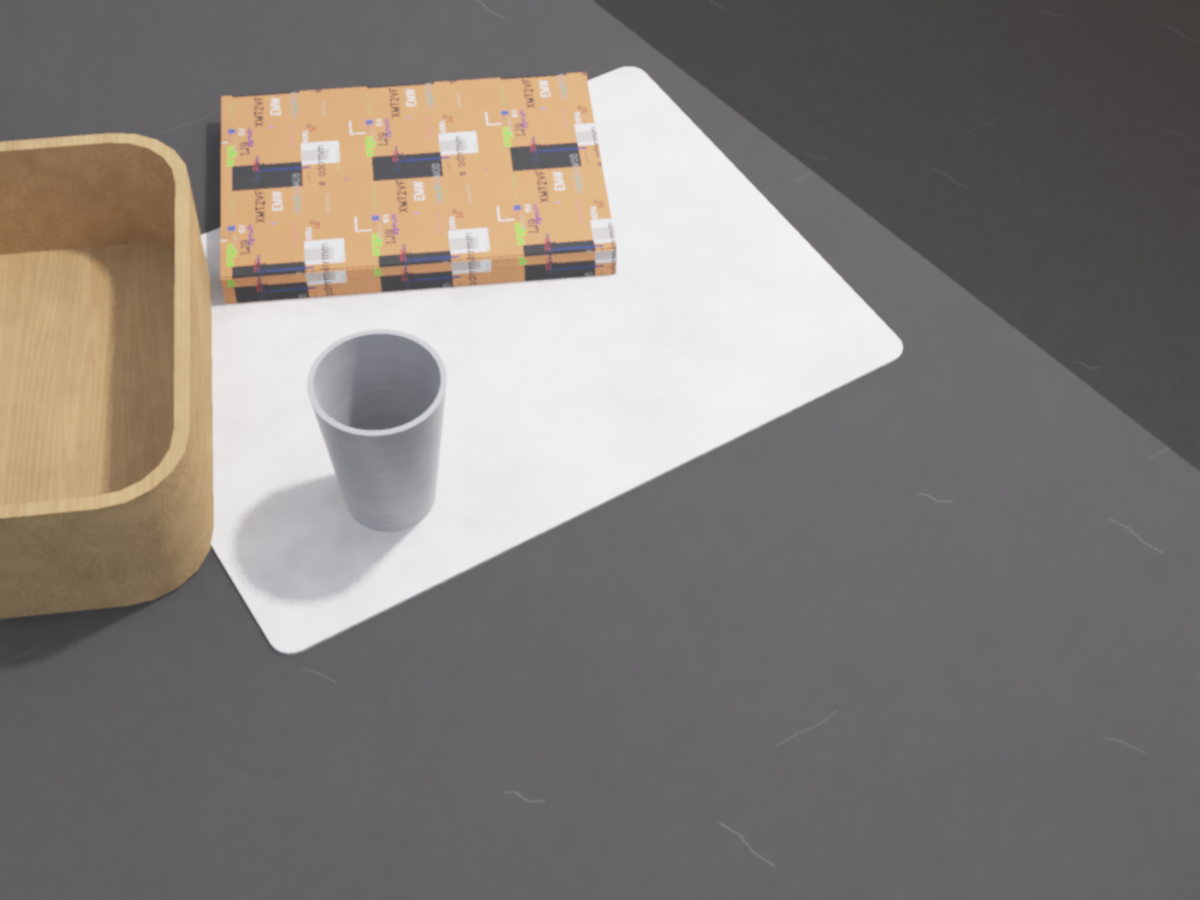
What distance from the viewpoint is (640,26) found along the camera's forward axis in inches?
85.63

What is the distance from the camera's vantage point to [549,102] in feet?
3.79

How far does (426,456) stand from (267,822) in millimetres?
195

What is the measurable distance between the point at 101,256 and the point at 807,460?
431mm

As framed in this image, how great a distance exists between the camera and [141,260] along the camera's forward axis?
3.584 ft

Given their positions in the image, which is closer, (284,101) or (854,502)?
(854,502)

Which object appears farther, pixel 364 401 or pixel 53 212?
pixel 53 212

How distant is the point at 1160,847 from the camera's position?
876 millimetres

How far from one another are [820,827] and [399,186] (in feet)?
1.52

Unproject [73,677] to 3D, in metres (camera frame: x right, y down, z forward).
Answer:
(-0.261, 0.113, 0.922)

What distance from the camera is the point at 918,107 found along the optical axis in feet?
6.88

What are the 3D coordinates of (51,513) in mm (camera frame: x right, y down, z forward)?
(-259, 30, 880)

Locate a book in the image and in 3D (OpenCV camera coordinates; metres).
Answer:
(411,188), at (-0.112, -0.156, 1.107)

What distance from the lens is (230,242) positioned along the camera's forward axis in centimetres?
107.7

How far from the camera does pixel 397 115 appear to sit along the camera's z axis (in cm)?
114.7

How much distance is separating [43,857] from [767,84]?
1.46 meters

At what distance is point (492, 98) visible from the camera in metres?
1.16

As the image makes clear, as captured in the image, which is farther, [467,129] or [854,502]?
[467,129]
